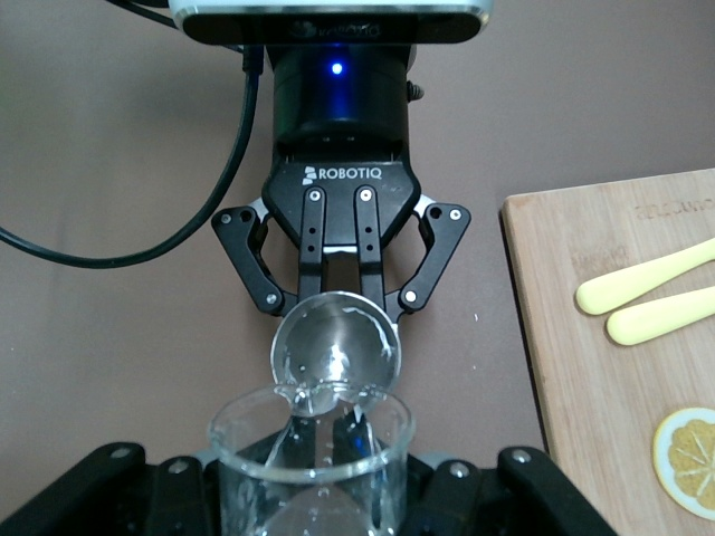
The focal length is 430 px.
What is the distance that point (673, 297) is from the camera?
0.266m

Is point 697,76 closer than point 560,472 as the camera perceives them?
No

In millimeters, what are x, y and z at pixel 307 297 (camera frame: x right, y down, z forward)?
(-22, 12, 185)

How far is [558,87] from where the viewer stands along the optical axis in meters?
0.346

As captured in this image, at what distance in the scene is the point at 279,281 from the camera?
0.328 meters

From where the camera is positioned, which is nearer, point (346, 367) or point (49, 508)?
point (49, 508)

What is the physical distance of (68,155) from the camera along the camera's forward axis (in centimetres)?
38.6

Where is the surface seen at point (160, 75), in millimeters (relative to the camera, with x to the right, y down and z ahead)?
(-186, -181, 399)

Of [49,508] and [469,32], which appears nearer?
[49,508]

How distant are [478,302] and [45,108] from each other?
0.431 m

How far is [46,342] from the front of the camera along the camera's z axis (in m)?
0.337

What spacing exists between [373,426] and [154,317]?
25.7 cm

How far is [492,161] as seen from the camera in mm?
334

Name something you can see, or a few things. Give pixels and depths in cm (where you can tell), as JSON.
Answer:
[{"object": "jigger", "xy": [336, 352], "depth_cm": 18.1}, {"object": "clear glass tumbler", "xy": [311, 452]}]

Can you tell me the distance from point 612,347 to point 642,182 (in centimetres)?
12.0

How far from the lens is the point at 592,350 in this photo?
0.887 feet

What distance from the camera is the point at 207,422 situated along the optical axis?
305mm

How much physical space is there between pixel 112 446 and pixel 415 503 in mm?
78
